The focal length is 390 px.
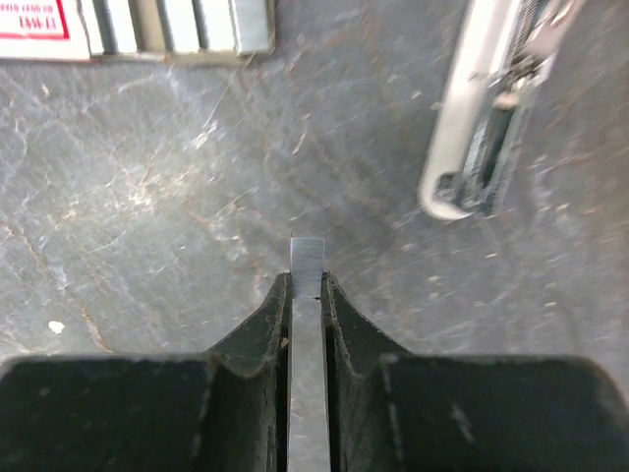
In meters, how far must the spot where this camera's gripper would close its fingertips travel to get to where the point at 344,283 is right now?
0.054

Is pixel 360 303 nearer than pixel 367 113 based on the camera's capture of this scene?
No

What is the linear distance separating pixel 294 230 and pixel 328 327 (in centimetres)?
9.3

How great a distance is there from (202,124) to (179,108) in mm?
11

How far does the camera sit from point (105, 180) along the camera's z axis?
0.165 metres

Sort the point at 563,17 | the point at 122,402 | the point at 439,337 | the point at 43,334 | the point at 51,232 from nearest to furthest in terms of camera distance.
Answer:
the point at 122,402 < the point at 563,17 < the point at 51,232 < the point at 43,334 < the point at 439,337

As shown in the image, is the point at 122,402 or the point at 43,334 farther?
the point at 43,334

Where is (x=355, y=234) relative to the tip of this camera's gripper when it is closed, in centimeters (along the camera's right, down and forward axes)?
(2.3, -1.9, 4.0)

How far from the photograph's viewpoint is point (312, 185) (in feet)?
0.580

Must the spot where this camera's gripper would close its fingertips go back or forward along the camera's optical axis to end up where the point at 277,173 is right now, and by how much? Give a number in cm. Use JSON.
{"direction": "forward", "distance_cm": 2.3}

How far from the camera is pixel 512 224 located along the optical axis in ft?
0.647

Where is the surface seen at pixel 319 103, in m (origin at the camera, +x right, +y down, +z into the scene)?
(0.003, -0.056, 0.163)

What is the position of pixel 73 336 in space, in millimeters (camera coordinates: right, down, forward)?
(-122, 51, 193)

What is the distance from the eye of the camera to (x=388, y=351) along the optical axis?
0.258 ft

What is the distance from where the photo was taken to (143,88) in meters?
0.152

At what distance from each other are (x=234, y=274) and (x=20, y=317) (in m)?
0.106

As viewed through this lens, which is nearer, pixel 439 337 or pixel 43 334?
pixel 43 334

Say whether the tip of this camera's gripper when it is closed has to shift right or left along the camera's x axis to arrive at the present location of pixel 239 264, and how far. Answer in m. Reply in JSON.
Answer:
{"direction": "left", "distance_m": 0.034}

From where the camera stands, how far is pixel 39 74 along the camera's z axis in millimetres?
146

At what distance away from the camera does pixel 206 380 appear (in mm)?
34

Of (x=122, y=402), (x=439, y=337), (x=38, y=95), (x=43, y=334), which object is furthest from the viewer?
(x=439, y=337)

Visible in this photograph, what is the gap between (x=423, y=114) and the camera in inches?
6.67

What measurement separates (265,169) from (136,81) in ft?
0.203

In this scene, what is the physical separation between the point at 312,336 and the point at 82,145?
0.470ft

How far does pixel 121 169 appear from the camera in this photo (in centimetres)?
16.4

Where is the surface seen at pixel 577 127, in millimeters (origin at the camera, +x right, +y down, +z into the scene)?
(125, -52, 180)

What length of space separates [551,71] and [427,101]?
0.189ft
